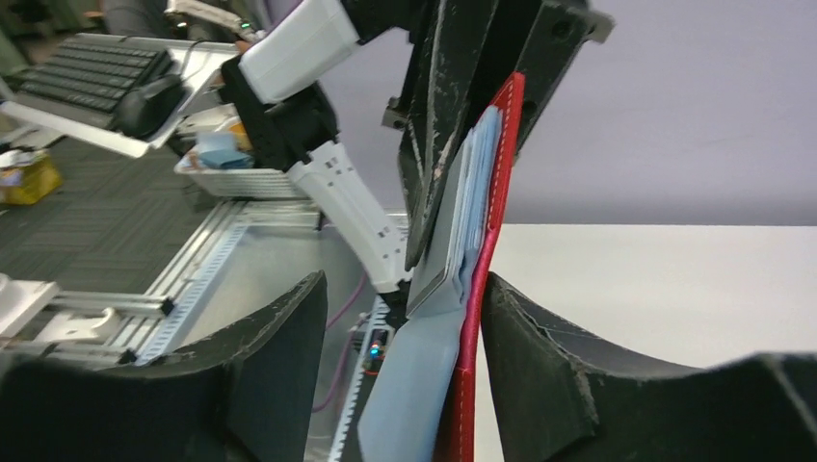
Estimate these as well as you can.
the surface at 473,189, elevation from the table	444 mm
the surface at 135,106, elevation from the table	364 mm
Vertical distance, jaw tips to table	414 mm
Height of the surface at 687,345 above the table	0 mm
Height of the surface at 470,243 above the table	434 mm
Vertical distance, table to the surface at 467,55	466 mm
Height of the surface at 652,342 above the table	0 mm
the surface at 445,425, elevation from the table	397 mm
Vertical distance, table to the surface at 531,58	462 mm
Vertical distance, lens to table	522 mm
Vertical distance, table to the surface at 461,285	424 mm
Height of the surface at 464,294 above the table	422 mm
